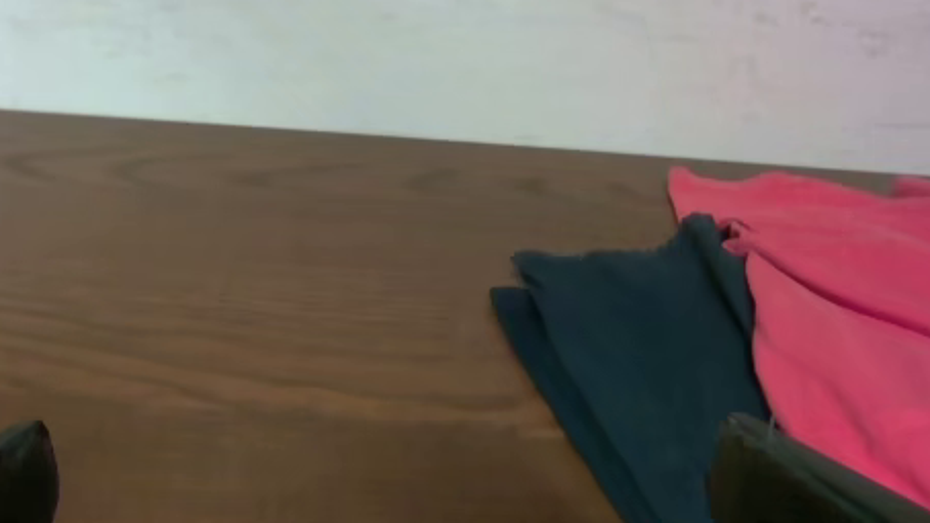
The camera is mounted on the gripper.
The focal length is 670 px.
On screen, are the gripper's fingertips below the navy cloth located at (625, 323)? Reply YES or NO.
YES

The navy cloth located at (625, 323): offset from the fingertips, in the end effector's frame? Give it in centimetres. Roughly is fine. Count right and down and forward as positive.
(13, 13, 24)

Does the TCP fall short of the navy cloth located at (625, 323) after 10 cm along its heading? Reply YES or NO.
YES

